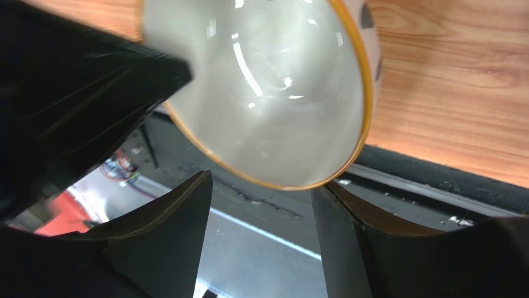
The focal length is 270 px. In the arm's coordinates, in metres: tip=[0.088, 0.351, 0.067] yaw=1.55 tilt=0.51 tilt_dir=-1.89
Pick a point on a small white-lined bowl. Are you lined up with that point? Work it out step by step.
Small white-lined bowl: at (272, 109)
Where the gripper would land: (260, 178)
Error right in the picture: about -0.008 m, ignoring height (the point only appears right of the landing spot because of the viewpoint)
Error up in the picture: about 0.027 m
Picture right, in the arm's axes = (cos(yaw), sin(yaw)) = (cos(1.55), sin(1.55)) = (0.021, 1.000)
Picture up, in the arm's axes = (-sin(yaw), cos(yaw)) = (-1.000, 0.021)
Move = error right * picture right + error up * picture up = -0.008 * (0.021, 1.000) + 0.027 * (-1.000, 0.021) = (-0.027, -0.007) m
New position = tip + move = (0.088, 0.351) + (-0.027, -0.007) = (0.061, 0.344) m
Distance to move = sqrt((-0.027)^2 + (-0.007)^2) = 0.028 m
Lined up (within 0.02 m)? 0.028 >= 0.02, so no
